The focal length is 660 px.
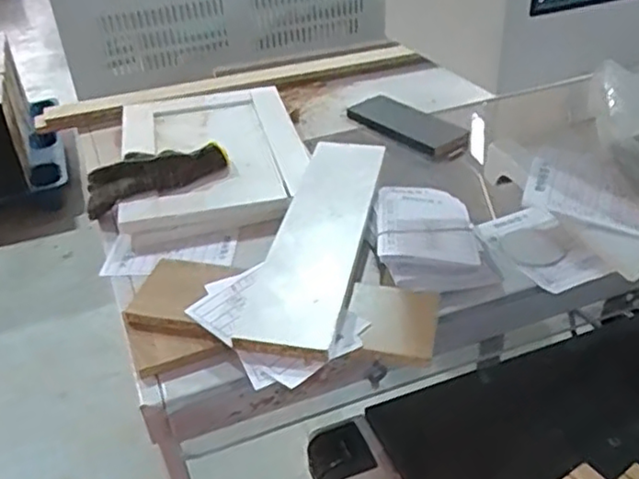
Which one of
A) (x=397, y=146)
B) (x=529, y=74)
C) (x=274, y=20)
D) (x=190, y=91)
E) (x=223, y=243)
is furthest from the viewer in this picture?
(x=274, y=20)

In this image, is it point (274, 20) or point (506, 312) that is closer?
point (506, 312)

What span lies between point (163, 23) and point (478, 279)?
210.4cm

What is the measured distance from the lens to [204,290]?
66.2cm

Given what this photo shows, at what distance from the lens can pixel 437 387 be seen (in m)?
0.733

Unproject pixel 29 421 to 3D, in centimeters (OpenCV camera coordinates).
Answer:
(-84.6, 53.2, 191.1)

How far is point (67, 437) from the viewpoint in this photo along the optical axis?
1.857m

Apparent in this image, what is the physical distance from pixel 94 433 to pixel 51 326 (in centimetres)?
55.8

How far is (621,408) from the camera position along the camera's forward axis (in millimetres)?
686

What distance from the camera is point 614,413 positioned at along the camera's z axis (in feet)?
2.241

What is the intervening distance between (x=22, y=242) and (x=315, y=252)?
2.321 metres

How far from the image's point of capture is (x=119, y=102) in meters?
1.087

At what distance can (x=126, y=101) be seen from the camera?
1.086 metres

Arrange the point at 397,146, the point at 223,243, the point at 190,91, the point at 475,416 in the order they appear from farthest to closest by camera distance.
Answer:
the point at 190,91, the point at 397,146, the point at 223,243, the point at 475,416

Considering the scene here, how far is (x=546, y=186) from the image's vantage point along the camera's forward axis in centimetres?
59.2

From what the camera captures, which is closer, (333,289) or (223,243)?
(333,289)

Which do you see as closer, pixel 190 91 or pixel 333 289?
pixel 333 289

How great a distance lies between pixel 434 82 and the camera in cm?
112.8

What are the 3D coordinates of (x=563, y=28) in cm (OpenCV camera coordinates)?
(22.1, -19.1, 60.7)

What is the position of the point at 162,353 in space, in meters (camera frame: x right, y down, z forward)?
(-0.148, 0.108, 0.620)

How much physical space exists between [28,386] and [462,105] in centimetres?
161.5

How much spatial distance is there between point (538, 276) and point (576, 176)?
145 millimetres

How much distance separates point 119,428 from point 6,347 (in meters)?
0.608
